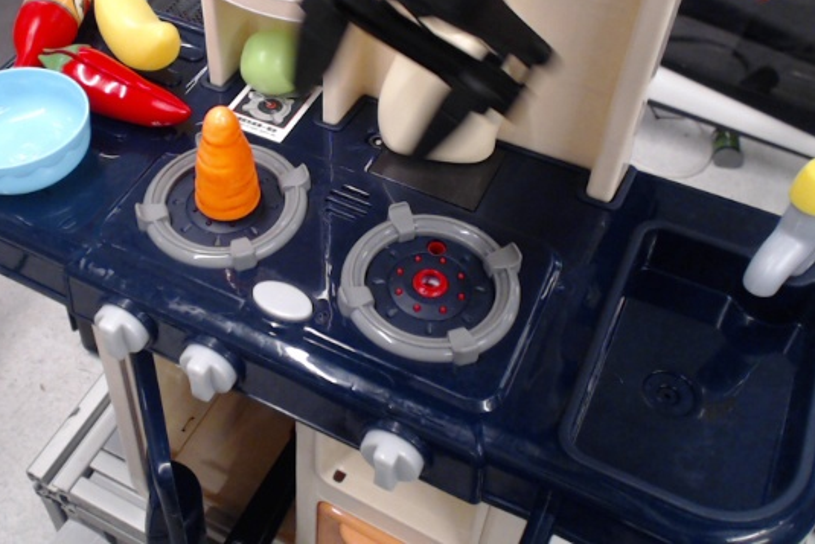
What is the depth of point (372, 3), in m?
0.343
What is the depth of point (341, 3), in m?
0.341
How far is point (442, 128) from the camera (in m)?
0.346
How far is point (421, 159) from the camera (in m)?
0.360
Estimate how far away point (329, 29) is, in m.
0.347
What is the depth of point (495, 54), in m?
0.333
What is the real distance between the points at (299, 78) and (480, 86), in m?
0.076
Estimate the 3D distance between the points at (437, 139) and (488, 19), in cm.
5.0
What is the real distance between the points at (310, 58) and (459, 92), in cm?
6.1
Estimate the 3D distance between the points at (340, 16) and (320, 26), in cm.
0.9
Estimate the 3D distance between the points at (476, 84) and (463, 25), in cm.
2.2
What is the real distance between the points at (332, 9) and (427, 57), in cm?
3.9
